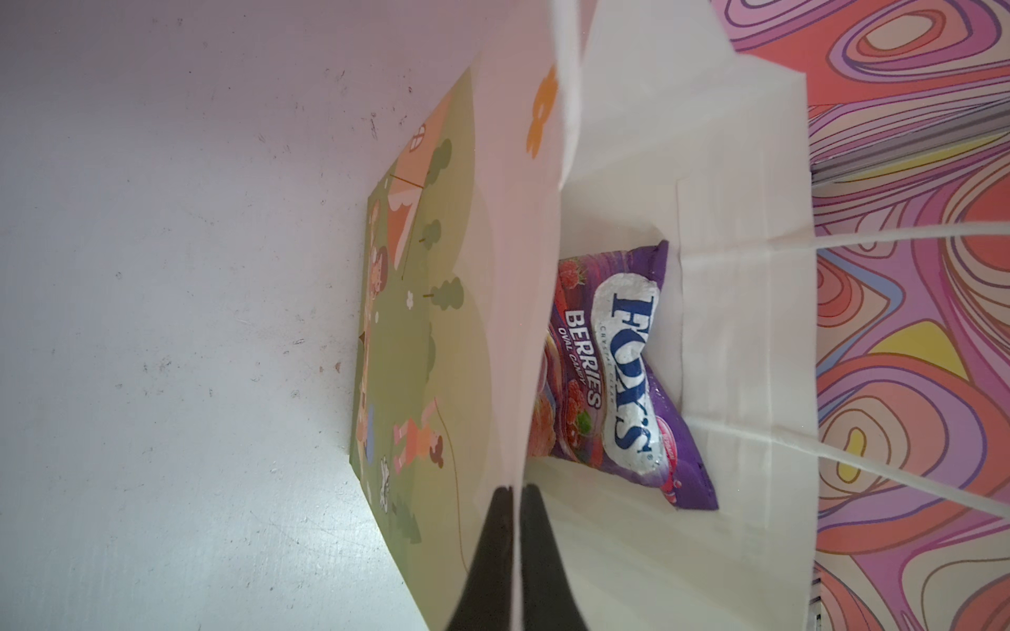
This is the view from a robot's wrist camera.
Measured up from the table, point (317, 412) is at 0.0 inches.
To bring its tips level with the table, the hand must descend 9.6 inches.
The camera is 13.0 inches above the table.
